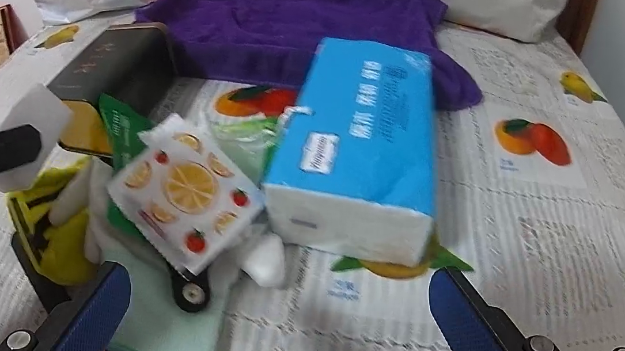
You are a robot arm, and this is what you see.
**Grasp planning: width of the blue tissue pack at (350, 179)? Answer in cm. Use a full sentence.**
The blue tissue pack at (350, 179) is approximately 8.4 cm in width.

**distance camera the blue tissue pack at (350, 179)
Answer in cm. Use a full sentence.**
The depth of the blue tissue pack at (350, 179) is 17.1 cm.

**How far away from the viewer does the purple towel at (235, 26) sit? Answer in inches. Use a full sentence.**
The distance from the camera to the purple towel at (235, 26) is 15.4 in.

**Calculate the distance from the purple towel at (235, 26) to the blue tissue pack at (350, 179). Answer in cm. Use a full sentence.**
The straight-line distance between the purple towel at (235, 26) and the blue tissue pack at (350, 179) is 29.0 cm.

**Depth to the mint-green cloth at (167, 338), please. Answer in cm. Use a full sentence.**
The mint-green cloth at (167, 338) is at a depth of 16.1 cm.

